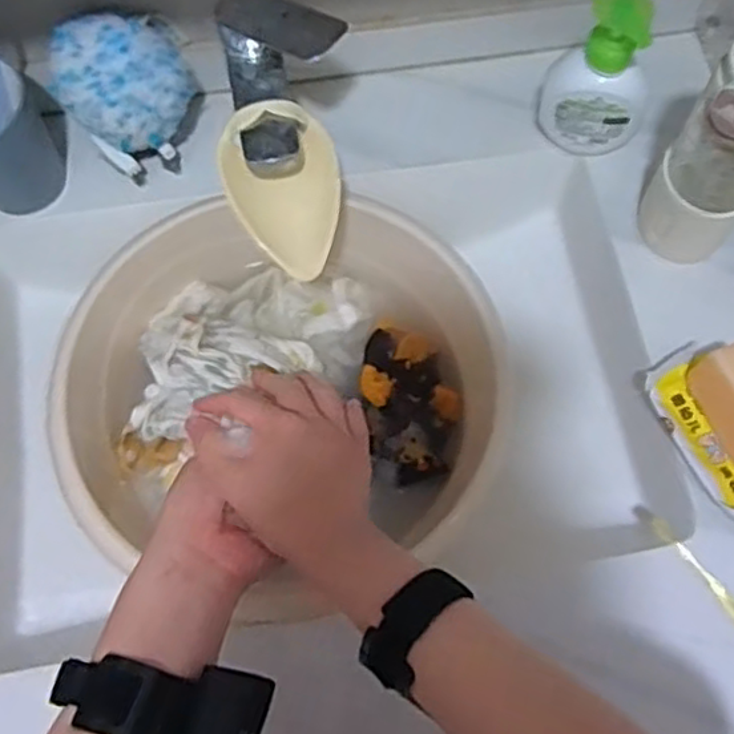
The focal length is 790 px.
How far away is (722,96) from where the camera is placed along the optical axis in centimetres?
47.5

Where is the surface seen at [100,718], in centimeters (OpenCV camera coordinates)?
(-12.8, 17.1, 40.1)

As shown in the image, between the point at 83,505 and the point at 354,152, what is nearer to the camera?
the point at 83,505

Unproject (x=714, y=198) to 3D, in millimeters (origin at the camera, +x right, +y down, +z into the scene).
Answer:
(261, -126, 570)

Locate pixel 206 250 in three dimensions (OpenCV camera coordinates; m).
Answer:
(-0.139, -0.103, 0.714)

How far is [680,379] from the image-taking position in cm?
60.7

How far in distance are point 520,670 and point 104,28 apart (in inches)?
20.90

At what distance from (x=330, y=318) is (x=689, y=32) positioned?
420mm

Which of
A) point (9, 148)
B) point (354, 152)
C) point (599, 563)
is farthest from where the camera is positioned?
point (354, 152)

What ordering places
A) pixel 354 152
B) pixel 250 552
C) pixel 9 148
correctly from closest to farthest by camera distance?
pixel 250 552 < pixel 9 148 < pixel 354 152

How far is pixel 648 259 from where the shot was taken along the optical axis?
0.662 m

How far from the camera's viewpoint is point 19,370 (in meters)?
0.717

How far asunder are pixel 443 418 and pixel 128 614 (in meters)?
0.329

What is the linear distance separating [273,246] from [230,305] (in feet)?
0.527

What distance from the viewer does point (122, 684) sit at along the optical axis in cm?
40.4

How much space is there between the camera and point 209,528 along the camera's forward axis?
453mm

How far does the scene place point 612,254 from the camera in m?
0.668

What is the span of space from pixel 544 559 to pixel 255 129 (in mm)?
375

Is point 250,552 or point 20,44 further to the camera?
point 20,44

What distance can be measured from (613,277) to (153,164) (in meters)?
0.409

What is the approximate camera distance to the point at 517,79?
715 millimetres

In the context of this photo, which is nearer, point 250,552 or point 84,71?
point 250,552

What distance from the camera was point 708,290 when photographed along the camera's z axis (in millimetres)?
649
